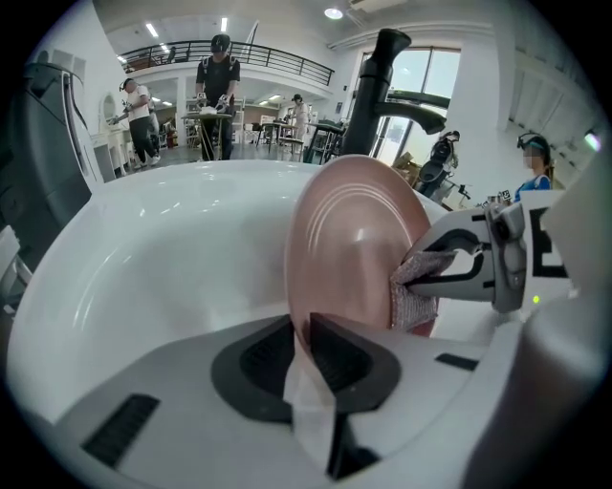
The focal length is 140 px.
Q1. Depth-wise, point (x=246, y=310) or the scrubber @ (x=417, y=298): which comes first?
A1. Point (x=246, y=310).

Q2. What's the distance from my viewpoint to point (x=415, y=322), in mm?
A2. 141 millimeters.

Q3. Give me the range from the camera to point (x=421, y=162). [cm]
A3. 265.9 centimeters.

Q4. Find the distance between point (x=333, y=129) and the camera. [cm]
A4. 159.9 centimeters.

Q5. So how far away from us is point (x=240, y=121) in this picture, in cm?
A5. 368.2 centimeters.

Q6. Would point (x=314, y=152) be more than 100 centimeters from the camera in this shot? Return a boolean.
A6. True

